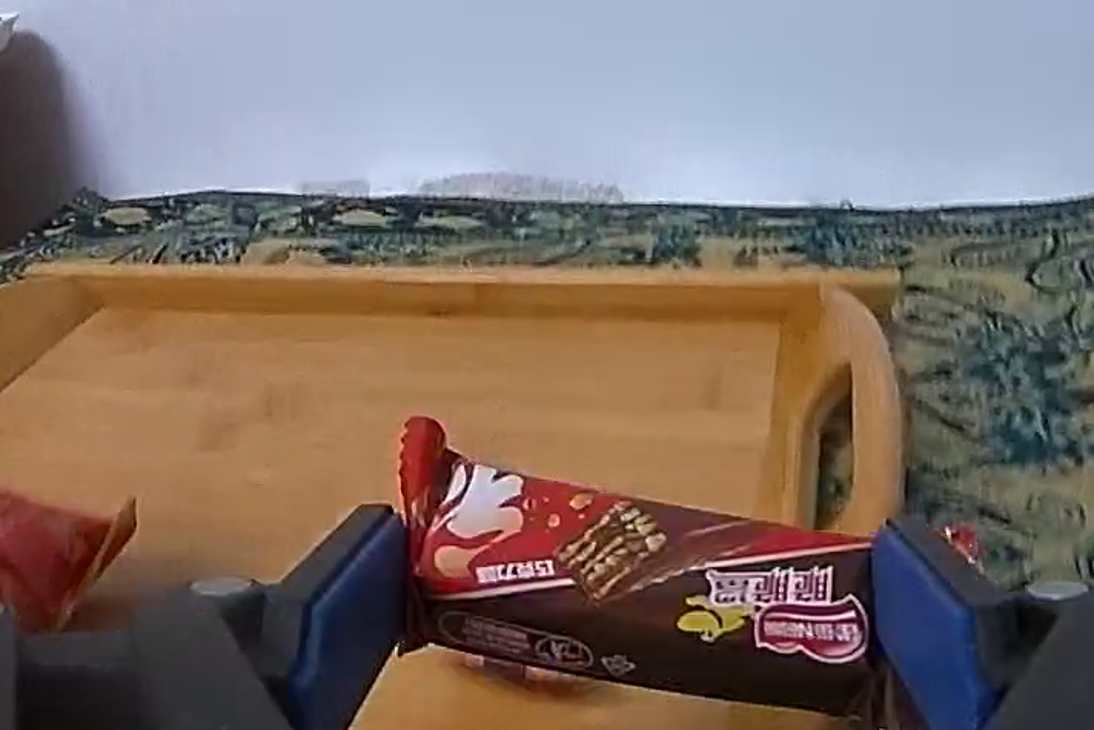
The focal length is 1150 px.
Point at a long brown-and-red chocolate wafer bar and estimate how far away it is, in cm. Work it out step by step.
Location: (532, 569)
Endpoints: (609, 679), (657, 502)
Size in the image = √((657 − 609)² + (679 − 502)²) = 183 px
Real size ≈ 2.4 cm
Distance = focal length × real size / size in the image = 1150 × 2.4 / 183 = 15.1 cm
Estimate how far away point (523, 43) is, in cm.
64.7
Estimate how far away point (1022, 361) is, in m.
0.394
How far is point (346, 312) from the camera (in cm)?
44.1
